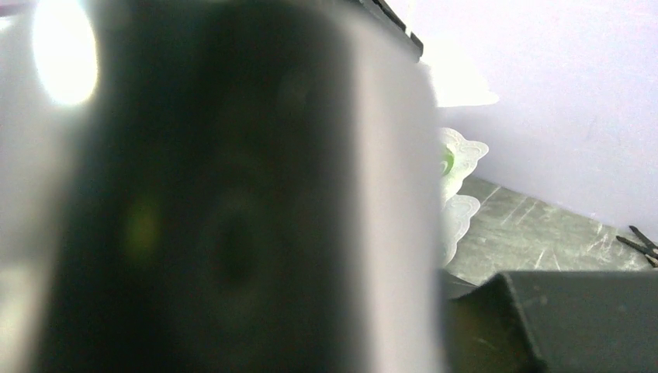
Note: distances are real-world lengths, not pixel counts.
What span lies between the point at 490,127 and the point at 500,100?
0.050 m

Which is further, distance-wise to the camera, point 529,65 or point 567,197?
point 567,197

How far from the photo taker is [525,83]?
484 millimetres

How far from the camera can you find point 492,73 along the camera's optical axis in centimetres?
49.9

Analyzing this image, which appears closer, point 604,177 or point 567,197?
point 604,177

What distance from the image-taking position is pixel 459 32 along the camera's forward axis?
48.6cm

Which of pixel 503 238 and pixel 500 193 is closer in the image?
pixel 503 238

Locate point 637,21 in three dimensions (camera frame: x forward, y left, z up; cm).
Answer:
(38.5, -34.9, 18.8)

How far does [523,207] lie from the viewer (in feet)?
1.849

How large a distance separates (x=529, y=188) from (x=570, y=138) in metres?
0.111

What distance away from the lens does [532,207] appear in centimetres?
56.4

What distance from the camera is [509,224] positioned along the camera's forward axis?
1.761ft

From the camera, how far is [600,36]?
410 mm

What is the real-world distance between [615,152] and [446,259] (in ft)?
0.966

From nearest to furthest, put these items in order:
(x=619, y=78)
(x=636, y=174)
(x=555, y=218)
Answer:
(x=619, y=78) < (x=636, y=174) < (x=555, y=218)

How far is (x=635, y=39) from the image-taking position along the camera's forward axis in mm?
396

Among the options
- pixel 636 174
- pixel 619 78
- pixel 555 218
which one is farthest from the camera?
pixel 555 218

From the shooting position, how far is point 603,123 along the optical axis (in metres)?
0.465

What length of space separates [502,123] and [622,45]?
17.0cm

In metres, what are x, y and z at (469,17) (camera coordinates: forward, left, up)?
(0.469, -0.188, 0.235)

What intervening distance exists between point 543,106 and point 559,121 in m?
0.033

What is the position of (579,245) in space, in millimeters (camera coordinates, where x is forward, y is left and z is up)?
(511, -374, -93)

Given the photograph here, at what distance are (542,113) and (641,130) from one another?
4.66 inches
